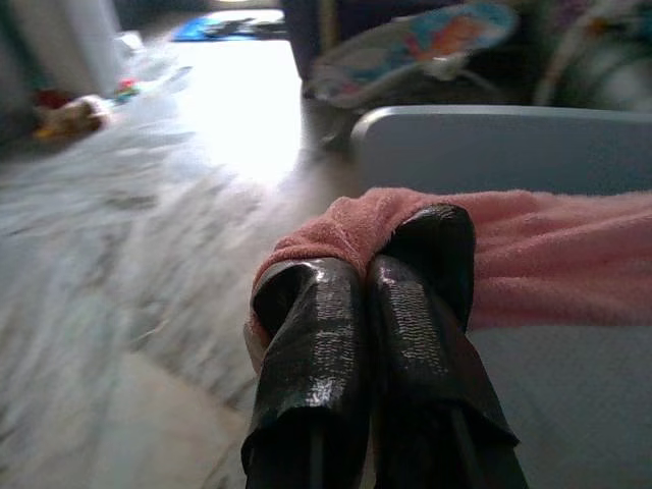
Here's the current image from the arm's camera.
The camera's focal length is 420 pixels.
- At what distance from the camera does point (549, 321) appear?
- 10.1 centimetres
- Along the viewing direction, how far away is point (169, 260)?
- 110.7 centimetres
- How far is point (604, 303) away from point (162, 297)?
- 104.6 centimetres
- Quick one: depth of point (367, 177)?
- 39.6 centimetres
- Which is farther out, point (162, 297) or point (604, 303)?
- point (162, 297)
- Tell me the distance between the camera and point (404, 169).
- 38.6 centimetres
- Less than 50 centimetres between the lens and point (587, 43)? True or false?
- false
